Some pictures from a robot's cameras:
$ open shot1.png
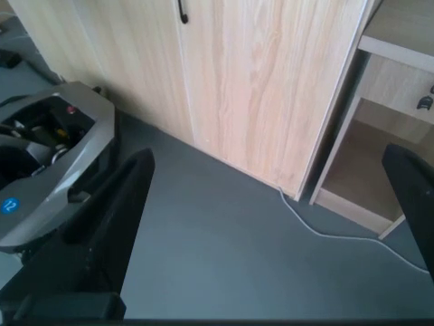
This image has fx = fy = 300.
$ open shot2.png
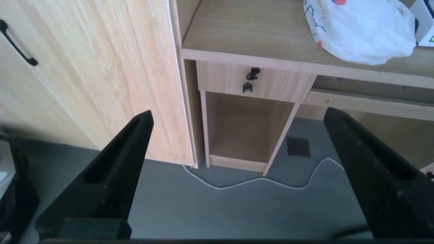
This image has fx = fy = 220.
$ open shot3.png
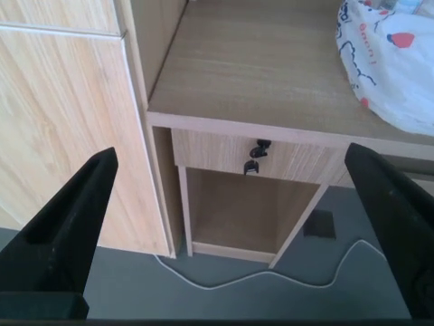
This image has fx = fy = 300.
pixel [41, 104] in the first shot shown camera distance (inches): 44.1
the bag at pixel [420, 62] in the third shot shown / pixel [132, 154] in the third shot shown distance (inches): 17.2
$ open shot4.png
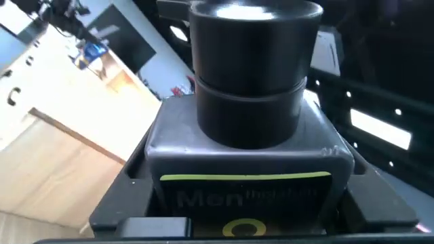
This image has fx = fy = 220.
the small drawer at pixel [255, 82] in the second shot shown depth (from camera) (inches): 23.1
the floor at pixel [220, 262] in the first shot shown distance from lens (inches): 41.5
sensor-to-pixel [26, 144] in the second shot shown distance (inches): 47.8
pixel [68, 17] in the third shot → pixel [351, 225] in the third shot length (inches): 44.4
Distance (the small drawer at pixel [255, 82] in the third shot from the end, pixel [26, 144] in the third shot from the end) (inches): 51.4
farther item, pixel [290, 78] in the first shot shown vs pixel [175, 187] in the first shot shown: pixel [175, 187] in the first shot shown
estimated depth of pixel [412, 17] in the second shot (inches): 20.7
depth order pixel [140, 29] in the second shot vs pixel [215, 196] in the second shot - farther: pixel [215, 196] in the second shot
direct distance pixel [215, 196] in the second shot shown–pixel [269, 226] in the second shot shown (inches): 10.7
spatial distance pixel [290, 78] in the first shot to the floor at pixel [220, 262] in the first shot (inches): 26.2
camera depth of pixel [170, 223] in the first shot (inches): 45.2
